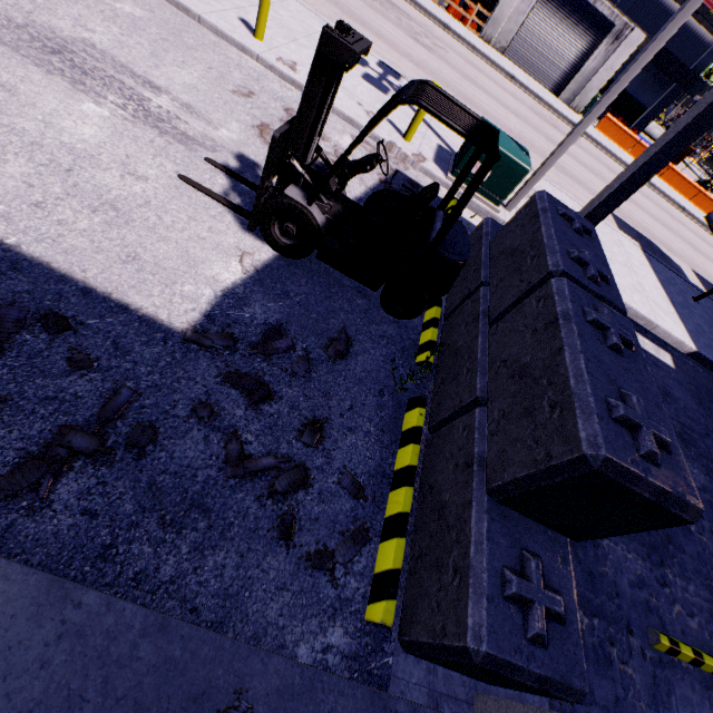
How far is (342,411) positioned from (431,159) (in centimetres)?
714

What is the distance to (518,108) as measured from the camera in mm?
18281

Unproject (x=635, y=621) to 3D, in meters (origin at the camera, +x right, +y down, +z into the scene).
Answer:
(3.93, 3.72, 5.02)

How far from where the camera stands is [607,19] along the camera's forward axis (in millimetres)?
22438

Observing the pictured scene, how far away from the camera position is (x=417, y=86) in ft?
11.8

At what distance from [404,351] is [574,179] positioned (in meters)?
15.5

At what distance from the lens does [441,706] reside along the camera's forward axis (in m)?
2.79

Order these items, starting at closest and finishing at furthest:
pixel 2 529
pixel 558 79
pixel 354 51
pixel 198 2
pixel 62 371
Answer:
pixel 2 529 < pixel 62 371 < pixel 354 51 < pixel 198 2 < pixel 558 79

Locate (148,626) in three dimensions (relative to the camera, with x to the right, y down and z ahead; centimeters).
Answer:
(-115, 149, 197)

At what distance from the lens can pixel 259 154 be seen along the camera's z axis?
557 centimetres

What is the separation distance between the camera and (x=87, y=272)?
10.9 ft

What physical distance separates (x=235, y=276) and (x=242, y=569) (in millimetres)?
2912

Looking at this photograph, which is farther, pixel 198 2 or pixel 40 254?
pixel 198 2

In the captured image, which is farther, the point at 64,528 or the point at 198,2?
the point at 198,2

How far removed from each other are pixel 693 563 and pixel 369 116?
10667 mm

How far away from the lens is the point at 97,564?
229 cm

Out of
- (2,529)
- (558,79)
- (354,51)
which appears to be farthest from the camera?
(558,79)

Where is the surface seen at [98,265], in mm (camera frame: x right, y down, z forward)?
(-2456, -865, 3395)

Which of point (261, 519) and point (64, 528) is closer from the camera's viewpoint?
point (64, 528)

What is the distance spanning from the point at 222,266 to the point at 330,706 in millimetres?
3904

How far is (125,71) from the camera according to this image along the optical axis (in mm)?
5184

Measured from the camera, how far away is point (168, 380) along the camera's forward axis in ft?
10.2

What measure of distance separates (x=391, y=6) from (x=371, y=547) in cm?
2430
